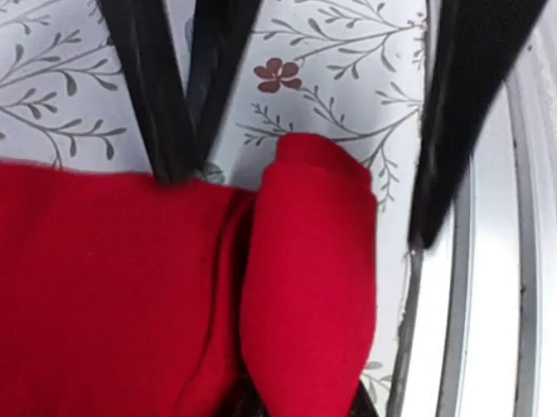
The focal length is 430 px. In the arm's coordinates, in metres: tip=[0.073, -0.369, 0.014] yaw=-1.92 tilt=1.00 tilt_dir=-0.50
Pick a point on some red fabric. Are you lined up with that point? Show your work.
Red fabric: pixel (74, 347)
Going straight down, the gripper lands at: (306, 395)
Gap right in the picture ≈ -0.058 m
Gap up in the picture ≈ 0.008 m
Picture right, in the arm's axes = (cos(yaw), sin(yaw)) = (cos(-1.92), sin(-1.92)) = (-0.342, -0.940)
Picture up, in the arm's axes = (-sin(yaw), cos(yaw)) = (0.940, -0.342)
Move = gap right · picture right + gap up · picture up = -0.058 · (-0.342, -0.940) + 0.008 · (0.940, -0.342) = (0.027, 0.052) m
Target = tip + move = (0.073, -0.369) + (0.027, 0.052) = (0.100, -0.317) m
Length of the move = √(0.027² + 0.052²) = 0.059 m
Lined up (within 0.02 m)? 0.059 ≥ 0.02, so no
